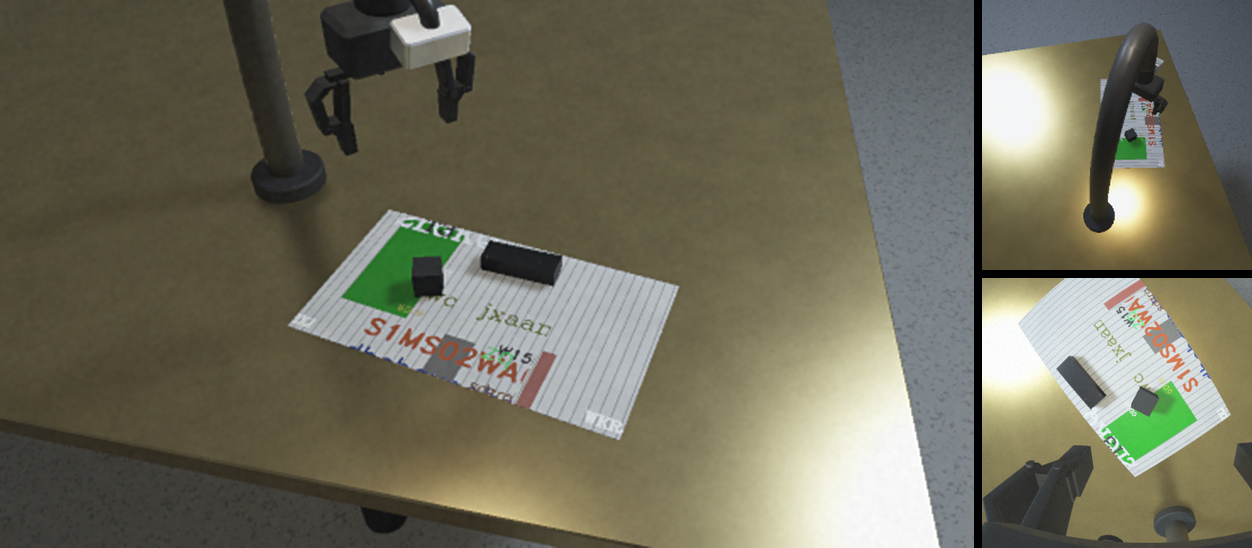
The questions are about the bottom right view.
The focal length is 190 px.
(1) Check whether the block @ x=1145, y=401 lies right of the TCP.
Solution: No.
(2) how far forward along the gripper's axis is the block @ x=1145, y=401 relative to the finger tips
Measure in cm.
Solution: 16.5
